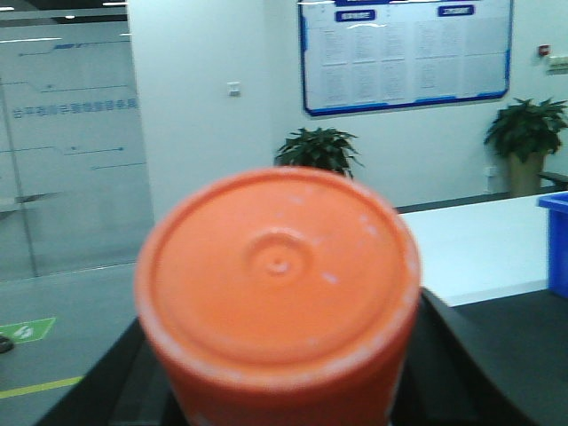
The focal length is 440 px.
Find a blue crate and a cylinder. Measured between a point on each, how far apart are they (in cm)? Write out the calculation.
Blue crate: at (556, 201), depth ≈ 76.1 cm
Cylinder: at (277, 281), depth ≈ 7.8 cm
Gap across the image ≈ 47.1 cm
Depth gap = 76.1 - 7.8 = 68.3 cm
Total distance = sqrt(gap across the image^2 + depth gap^2) = sqrt(47.1^2 + 68.3^2) = 83.0 cm
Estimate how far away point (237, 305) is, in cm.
7.5
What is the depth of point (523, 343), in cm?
67.7
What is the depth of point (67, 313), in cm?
286.8
